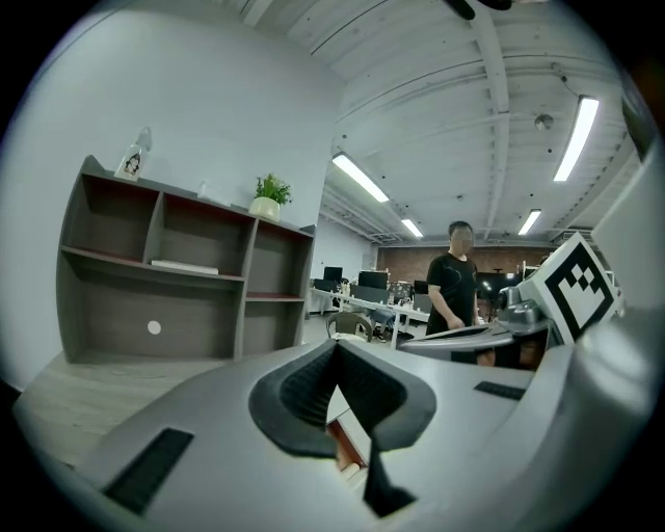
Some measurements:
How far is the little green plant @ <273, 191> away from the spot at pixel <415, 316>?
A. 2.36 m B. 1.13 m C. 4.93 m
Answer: A
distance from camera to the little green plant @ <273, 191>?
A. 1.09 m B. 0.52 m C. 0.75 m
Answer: B
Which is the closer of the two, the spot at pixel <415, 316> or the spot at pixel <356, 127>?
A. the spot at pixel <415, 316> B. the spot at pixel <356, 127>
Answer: B
